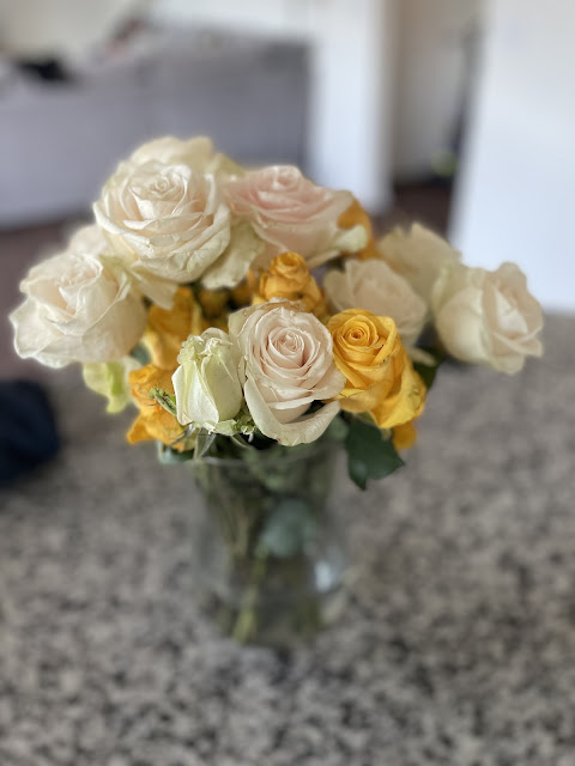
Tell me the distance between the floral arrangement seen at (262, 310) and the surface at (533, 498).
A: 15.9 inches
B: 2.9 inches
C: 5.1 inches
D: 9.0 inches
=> A
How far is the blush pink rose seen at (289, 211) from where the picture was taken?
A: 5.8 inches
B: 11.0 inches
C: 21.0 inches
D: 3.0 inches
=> C
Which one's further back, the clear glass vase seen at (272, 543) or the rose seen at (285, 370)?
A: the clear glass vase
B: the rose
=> A
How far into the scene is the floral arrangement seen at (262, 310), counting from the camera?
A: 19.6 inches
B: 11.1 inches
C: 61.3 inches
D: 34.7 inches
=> A
